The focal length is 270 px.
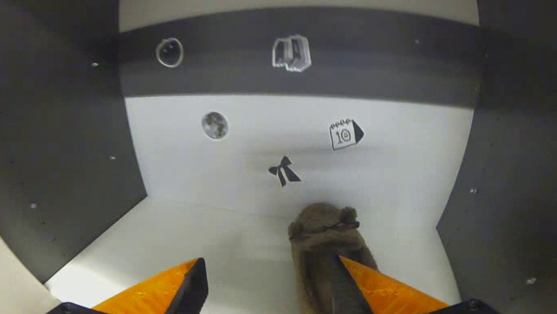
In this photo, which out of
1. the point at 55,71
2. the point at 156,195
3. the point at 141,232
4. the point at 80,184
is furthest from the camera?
the point at 156,195

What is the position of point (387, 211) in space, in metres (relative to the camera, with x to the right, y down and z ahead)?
(0.160, 0.091, 0.348)

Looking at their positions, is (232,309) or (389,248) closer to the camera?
(232,309)

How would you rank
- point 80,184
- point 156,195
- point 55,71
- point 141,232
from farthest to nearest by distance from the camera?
point 156,195 → point 141,232 → point 80,184 → point 55,71

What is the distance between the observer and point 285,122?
1.070 ft

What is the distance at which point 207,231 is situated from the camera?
35.4 cm

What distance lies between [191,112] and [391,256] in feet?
1.164

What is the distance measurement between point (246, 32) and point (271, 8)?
0.047m

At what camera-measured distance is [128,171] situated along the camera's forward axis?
0.388 metres

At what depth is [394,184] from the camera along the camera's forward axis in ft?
1.079

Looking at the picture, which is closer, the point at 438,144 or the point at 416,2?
the point at 416,2

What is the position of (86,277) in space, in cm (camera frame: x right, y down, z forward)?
(-24.0, 17.6, 22.5)

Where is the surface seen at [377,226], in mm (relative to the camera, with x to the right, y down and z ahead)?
(152, 119, 361)

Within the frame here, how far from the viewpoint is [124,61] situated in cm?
32.6

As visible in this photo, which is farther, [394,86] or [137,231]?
[137,231]

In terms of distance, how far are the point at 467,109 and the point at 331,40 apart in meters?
0.200

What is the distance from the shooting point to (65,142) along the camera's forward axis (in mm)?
249

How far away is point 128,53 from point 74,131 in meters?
0.159

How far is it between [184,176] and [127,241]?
15.2 centimetres

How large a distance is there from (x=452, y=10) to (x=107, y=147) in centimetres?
52.6

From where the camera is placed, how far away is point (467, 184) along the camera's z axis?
0.869ft

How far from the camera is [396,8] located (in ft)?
0.769

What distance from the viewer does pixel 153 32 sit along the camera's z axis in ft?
0.991
